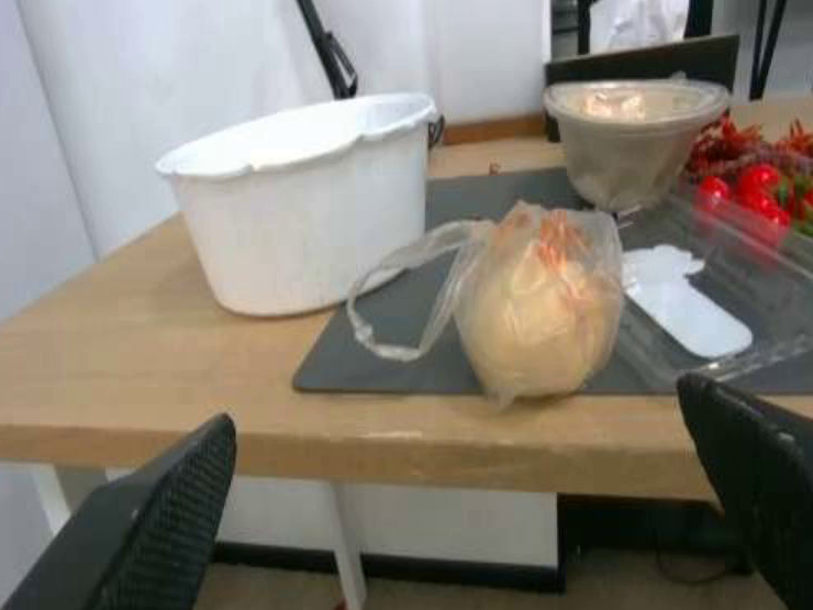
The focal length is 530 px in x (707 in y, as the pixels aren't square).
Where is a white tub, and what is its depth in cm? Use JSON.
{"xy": [304, 202], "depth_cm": 36.3}
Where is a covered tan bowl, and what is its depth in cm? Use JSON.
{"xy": [634, 135], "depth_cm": 38.8}
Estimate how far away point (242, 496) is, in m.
1.226
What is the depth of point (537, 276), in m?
0.258
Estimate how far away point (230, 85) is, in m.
0.928
